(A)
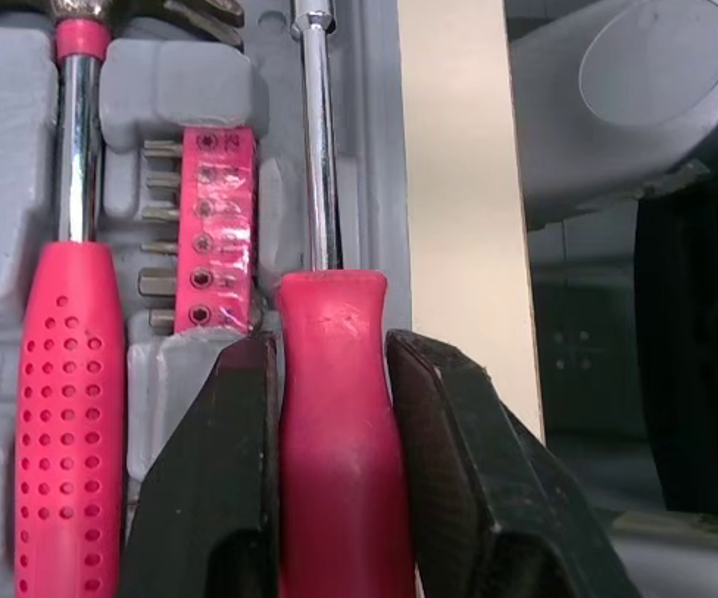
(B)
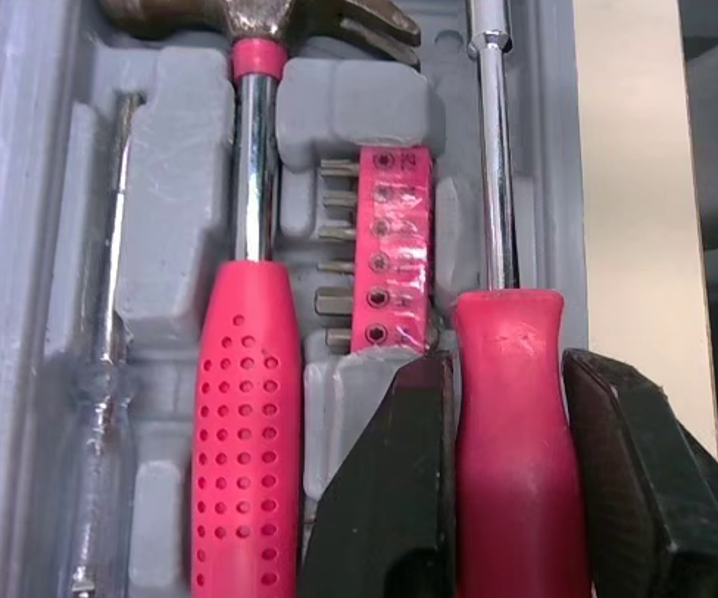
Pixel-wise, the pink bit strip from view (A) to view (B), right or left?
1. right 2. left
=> 1
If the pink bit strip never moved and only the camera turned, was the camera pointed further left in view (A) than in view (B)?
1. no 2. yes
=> 1
